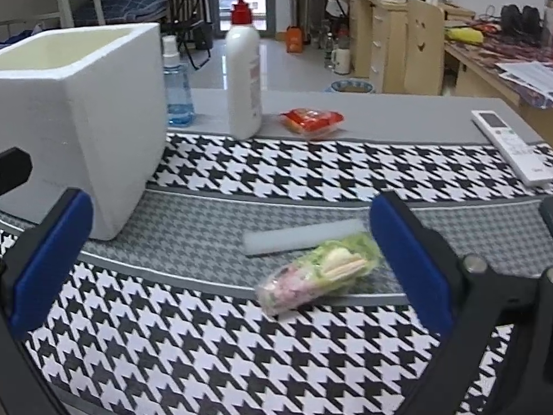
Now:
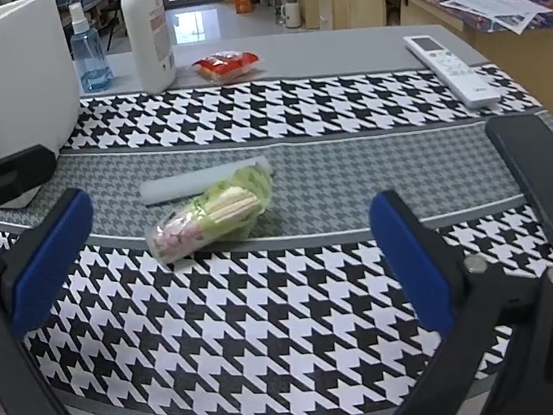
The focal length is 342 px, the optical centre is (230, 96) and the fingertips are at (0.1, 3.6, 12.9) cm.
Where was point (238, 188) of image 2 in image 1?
[345, 249]
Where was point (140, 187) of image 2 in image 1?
[242, 237]
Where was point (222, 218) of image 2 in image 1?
[336, 277]
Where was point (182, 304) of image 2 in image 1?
[288, 352]
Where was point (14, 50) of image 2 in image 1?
[122, 83]
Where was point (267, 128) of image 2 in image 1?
[356, 191]
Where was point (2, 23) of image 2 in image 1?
[114, 54]
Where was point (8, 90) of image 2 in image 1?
[111, 123]
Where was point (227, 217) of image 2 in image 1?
[340, 276]
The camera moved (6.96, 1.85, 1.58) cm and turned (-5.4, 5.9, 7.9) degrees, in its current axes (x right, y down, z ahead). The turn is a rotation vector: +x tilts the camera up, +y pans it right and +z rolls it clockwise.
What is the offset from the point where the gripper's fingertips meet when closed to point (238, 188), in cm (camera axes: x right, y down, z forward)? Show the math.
In image 1: (345, 249)
Lens distortion: too large to triangulate
Depth ≈ 21.2 cm
Right of the camera ≈ 0.6 cm
Down from the camera ≈ 5.9 cm
From the fingertips = (right, down, depth) - fingertips = (0.6, 5.9, 21.2) - (0.1, 3.6, 12.9) = (0.5, 2.3, 8.3) cm
Would closing now pinch that exact spot? no
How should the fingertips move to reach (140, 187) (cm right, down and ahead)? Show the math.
In image 1: (242, 237)
Lens distortion: too large to triangulate
Depth ≈ 26.3 cm
Right of the camera ≈ -7.3 cm
Down from the camera ≈ 7.4 cm
From the fingertips = (right, down, depth) - fingertips = (-7.3, 7.4, 26.3) - (0.1, 3.6, 12.9) = (-7.4, 3.8, 13.4) cm
Would closing now pinch that exact spot? no
